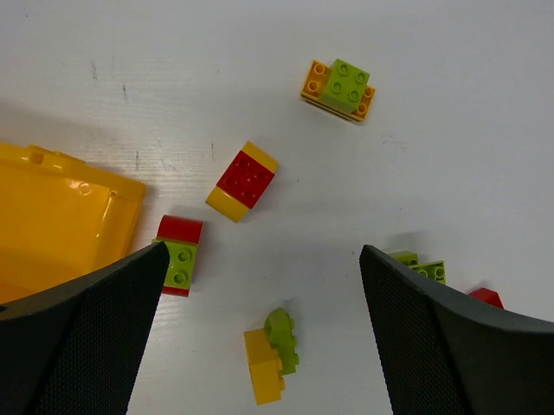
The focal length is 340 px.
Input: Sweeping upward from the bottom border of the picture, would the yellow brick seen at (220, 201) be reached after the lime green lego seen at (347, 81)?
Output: No.
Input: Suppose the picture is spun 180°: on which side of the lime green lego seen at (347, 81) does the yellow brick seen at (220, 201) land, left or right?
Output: Right.
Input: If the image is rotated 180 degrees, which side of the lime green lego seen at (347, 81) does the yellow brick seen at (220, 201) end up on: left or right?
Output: Right.
